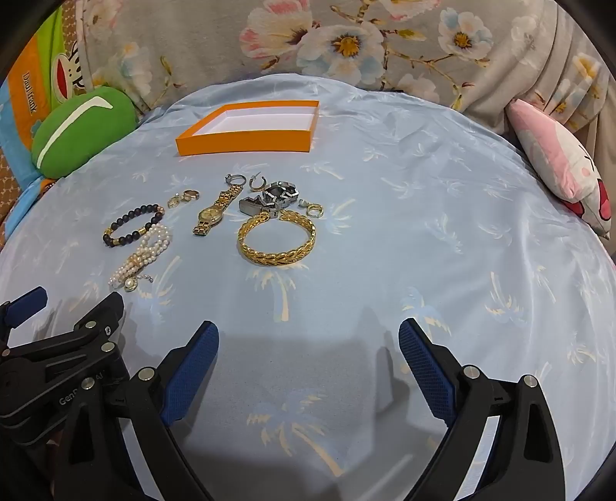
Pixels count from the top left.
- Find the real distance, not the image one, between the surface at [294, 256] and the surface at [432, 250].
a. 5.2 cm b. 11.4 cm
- b. 11.4 cm
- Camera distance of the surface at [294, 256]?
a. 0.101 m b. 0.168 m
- b. 0.168 m
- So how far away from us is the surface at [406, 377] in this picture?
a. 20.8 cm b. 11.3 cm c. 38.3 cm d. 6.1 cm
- b. 11.3 cm
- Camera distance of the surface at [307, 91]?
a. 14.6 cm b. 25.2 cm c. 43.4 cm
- c. 43.4 cm
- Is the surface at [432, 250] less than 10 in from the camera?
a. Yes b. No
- a. Yes
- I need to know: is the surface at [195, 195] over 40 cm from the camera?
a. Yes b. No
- b. No
